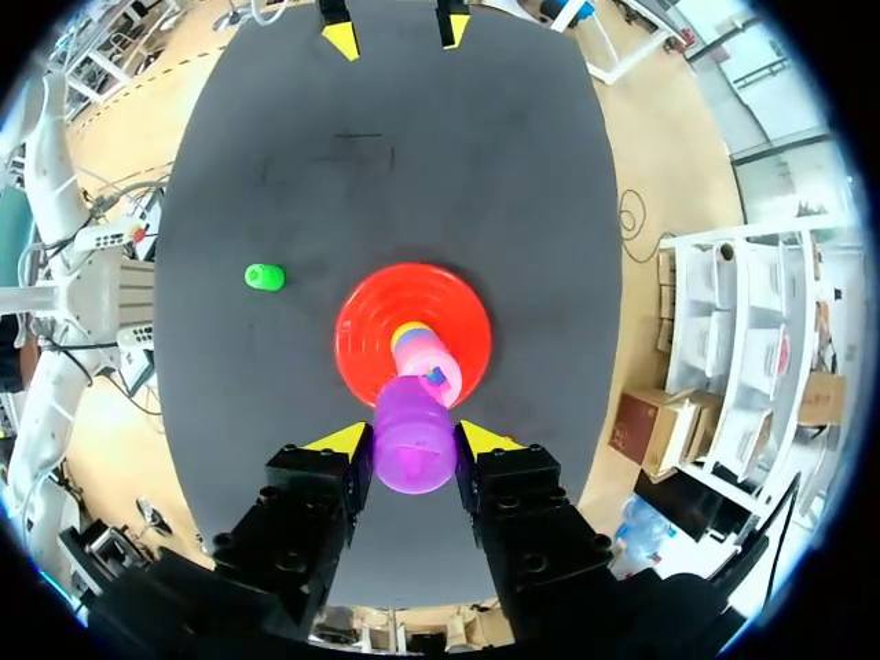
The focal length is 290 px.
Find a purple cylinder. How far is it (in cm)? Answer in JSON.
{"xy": [414, 446], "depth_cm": 9.2}
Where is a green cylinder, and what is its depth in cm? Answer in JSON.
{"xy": [261, 275], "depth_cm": 25.6}
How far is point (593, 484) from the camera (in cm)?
125.0
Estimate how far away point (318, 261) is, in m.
0.311
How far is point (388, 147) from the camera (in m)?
0.305
